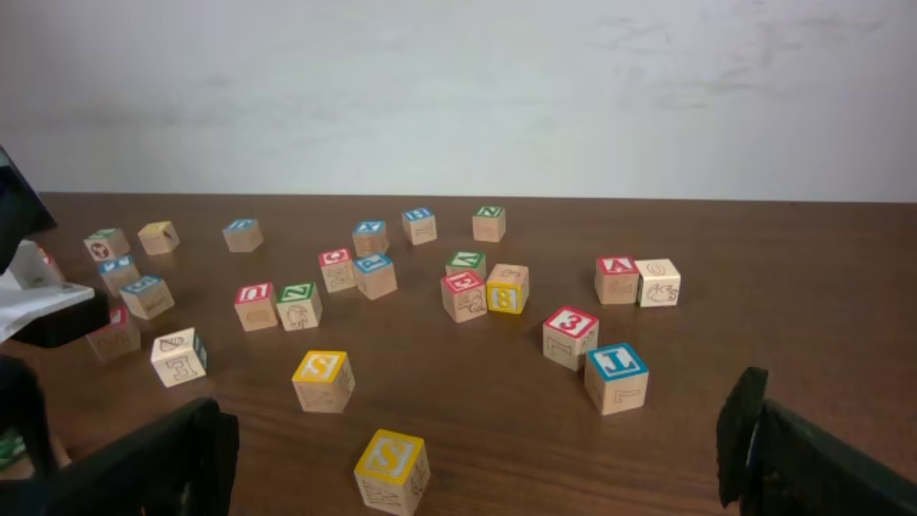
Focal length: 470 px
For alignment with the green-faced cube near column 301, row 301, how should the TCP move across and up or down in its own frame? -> left: 0.135 m and down: 0.133 m
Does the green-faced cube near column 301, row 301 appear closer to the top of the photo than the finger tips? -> yes
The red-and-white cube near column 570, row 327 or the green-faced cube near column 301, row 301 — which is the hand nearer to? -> red-and-white cube
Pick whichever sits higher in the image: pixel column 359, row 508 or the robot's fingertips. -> the robot's fingertips
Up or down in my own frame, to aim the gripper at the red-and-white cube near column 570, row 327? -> down
